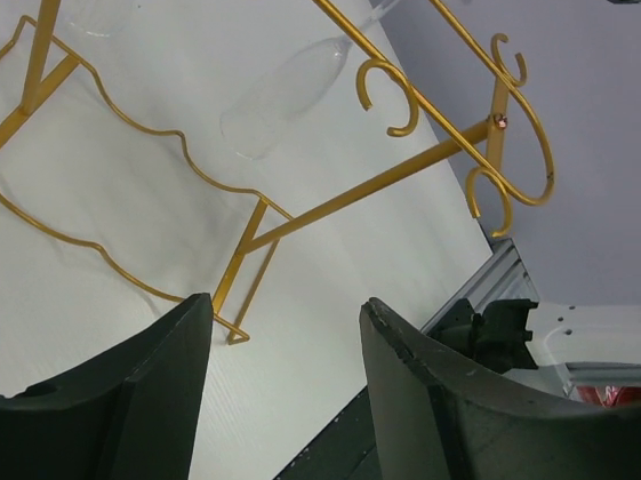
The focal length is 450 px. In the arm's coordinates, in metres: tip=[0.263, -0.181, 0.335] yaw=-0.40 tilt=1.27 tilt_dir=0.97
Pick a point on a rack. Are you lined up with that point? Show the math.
Rack: at (253, 222)
Where the gripper would land if lowered vertically: (95, 369)
Offset right in the picture ≈ 0.131 m
Offset up in the picture ≈ 0.157 m
Picture right, in the arm's axes = (cos(yaw), sin(yaw)) = (cos(-0.40), sin(-0.40)) = (0.921, -0.389)
Picture up, in the arm's axes = (-sin(yaw), cos(yaw)) = (0.389, 0.921)
Move = offset right × picture right + offset up × picture up = 0.131 × (0.921, -0.389) + 0.157 × (0.389, 0.921) = (0.182, 0.094) m
Target = tip + move = (0.263, -0.181) + (0.182, 0.094) = (0.445, -0.087) m
Length of the move = √(0.182² + 0.094²) = 0.205 m
Lined up (within 0.02 m)? 0.205 ≥ 0.02, so no
